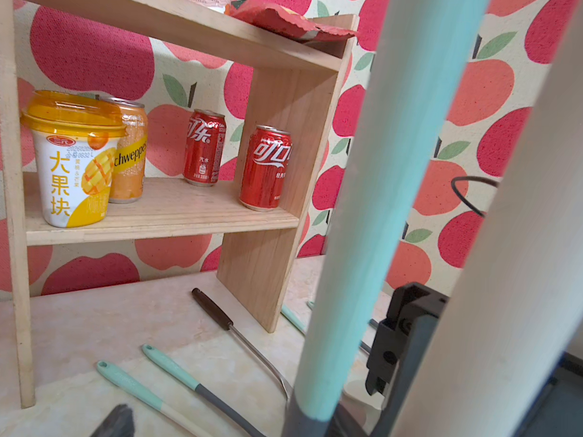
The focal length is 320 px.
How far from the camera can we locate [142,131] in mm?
368

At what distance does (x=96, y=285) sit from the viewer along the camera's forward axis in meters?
0.578

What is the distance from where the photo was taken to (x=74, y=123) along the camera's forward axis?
0.253m

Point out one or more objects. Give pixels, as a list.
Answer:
- spatula [388, 204]

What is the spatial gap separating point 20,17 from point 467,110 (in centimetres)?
85.7

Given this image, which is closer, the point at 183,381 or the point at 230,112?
the point at 183,381

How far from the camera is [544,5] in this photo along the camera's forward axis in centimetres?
72.1

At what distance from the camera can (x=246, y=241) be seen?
24.24 inches

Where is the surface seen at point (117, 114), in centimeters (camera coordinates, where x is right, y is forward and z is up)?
(-17.5, 29.9, 9.8)

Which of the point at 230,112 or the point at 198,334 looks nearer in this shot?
the point at 198,334

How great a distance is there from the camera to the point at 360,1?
0.826 metres

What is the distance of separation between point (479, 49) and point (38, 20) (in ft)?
2.758

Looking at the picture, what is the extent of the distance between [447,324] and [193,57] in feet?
2.095

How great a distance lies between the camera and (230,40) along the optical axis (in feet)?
1.241

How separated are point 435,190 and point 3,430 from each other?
90.6 cm

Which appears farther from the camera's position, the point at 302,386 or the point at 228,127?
the point at 228,127

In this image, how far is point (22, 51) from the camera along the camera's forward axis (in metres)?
0.403

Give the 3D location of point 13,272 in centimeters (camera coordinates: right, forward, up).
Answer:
(-26.7, 26.0, -4.8)
